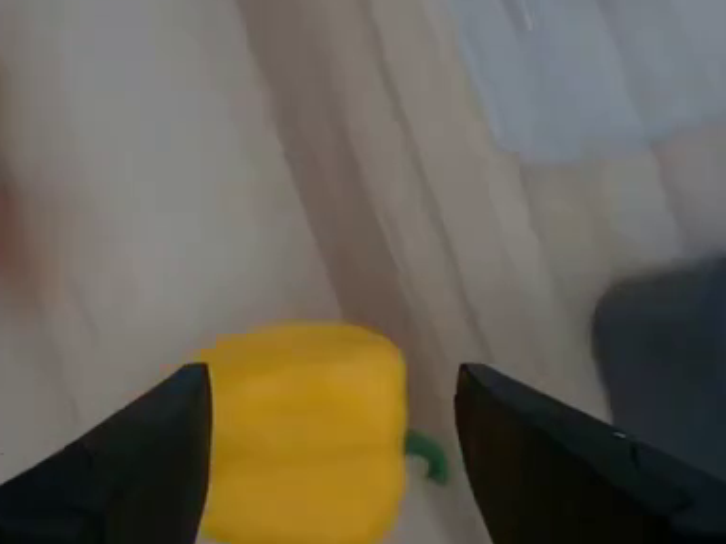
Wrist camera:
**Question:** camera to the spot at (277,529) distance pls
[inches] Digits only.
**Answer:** 7.1

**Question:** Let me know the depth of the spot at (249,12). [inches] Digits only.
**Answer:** 10.1

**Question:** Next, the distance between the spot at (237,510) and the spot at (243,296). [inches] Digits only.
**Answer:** 3.6

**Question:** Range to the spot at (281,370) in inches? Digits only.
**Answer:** 6.9

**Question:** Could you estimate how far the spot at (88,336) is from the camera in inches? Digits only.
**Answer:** 9.4

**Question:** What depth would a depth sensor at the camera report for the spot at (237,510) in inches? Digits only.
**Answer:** 7.1

